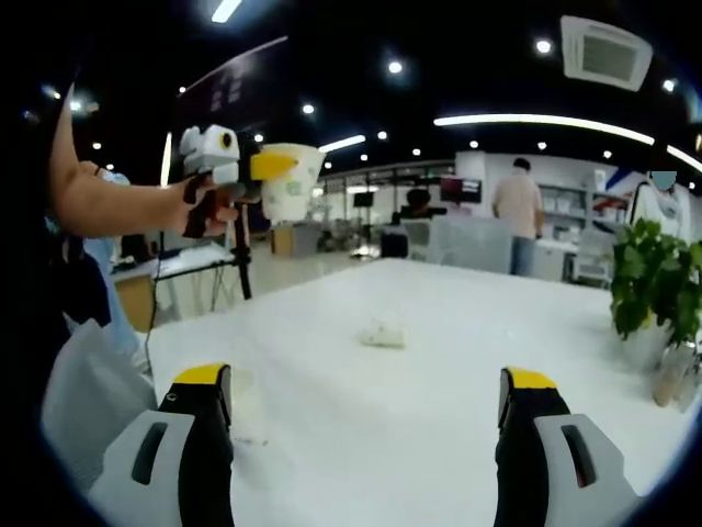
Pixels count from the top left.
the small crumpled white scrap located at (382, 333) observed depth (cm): 43
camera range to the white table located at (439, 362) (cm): 38
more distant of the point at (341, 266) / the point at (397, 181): point at (397, 181)
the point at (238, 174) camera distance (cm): 21
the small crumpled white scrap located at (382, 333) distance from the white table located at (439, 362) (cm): 12
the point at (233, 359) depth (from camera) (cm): 38
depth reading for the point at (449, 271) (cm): 102
